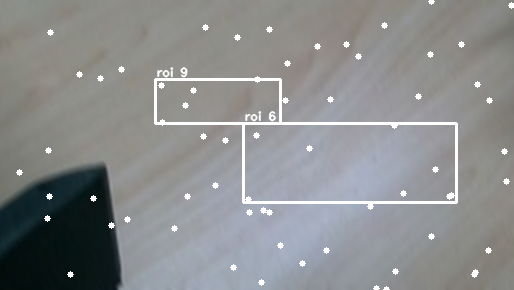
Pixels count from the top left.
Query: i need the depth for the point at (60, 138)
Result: 30.1 centimetres.
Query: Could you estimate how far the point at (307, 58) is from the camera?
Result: 32.1 centimetres.
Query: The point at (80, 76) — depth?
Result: 33.3 centimetres.
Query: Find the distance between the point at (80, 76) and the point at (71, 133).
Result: 4.8 centimetres.
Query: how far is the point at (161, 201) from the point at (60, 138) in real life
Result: 8.0 centimetres.
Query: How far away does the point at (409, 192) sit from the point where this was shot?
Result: 25.1 centimetres.
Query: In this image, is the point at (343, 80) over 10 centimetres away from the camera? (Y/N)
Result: Y.
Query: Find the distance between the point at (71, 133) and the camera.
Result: 30.2 centimetres.
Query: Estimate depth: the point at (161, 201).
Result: 26.5 centimetres.
